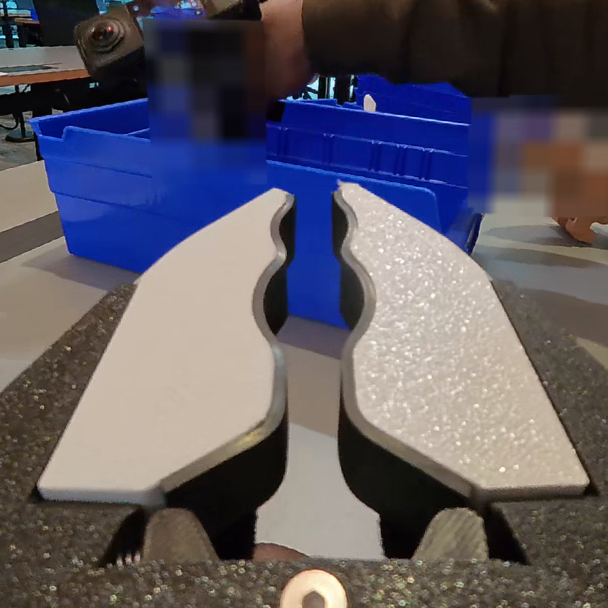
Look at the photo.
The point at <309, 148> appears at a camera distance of 50.6 centimeters.
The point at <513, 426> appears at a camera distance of 7.3 centimeters.
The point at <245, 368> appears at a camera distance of 8.1 centimeters.
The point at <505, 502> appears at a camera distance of 6.5 centimeters.
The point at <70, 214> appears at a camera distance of 39.0 centimeters.
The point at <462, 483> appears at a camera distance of 6.7 centimeters.
